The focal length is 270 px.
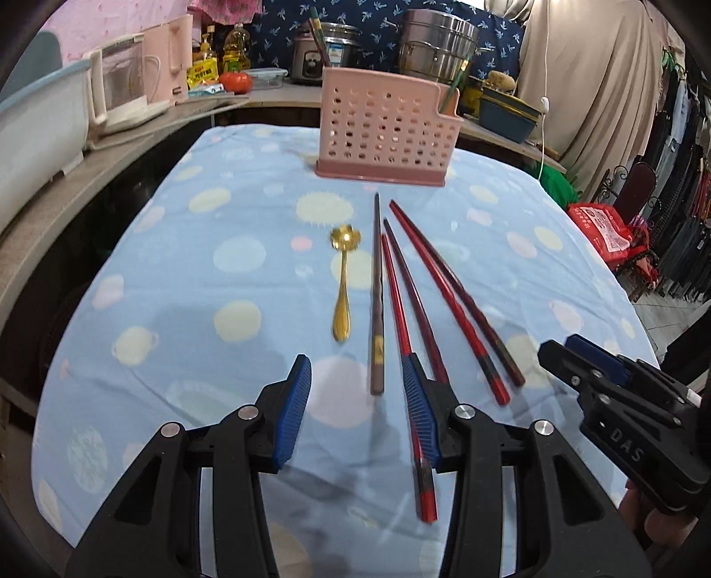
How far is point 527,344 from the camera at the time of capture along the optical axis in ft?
0.640

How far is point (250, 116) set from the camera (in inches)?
23.92

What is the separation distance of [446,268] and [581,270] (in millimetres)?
237

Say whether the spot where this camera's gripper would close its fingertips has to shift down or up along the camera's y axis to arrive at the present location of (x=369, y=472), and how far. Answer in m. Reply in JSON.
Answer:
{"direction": "down", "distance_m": 0.067}

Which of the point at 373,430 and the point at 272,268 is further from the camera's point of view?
the point at 272,268

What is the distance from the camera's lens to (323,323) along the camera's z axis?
189 mm

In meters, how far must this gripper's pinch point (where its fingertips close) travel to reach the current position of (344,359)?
0.044

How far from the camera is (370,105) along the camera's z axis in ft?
0.883

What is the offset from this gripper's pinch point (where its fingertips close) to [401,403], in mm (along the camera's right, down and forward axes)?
(28, 36, 25)

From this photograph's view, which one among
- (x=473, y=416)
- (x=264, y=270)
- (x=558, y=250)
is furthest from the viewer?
(x=558, y=250)

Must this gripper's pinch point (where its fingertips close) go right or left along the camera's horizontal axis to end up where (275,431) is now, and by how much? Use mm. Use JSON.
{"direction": "left", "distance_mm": 24}

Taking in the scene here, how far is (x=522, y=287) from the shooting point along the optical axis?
0.791ft

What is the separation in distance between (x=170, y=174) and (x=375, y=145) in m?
0.309

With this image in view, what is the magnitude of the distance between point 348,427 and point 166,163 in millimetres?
678

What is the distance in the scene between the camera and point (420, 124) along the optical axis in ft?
0.950

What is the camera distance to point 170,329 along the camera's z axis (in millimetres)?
165

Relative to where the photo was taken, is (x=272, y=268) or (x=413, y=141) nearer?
(x=272, y=268)

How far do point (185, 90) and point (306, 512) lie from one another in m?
0.824

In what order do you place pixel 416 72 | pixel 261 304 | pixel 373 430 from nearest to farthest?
pixel 373 430
pixel 261 304
pixel 416 72

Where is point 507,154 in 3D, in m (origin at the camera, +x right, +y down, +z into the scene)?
(0.509, -0.450, 0.738)

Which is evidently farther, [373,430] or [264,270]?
[264,270]

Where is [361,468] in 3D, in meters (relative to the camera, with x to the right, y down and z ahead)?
(0.003, 0.099, 0.127)

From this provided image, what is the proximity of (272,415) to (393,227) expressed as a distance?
0.767 ft

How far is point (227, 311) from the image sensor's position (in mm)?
184

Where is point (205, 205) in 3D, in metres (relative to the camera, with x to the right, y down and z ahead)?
(-0.173, -0.096, 0.270)

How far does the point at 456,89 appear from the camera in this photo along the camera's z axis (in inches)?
11.56

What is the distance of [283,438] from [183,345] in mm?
132
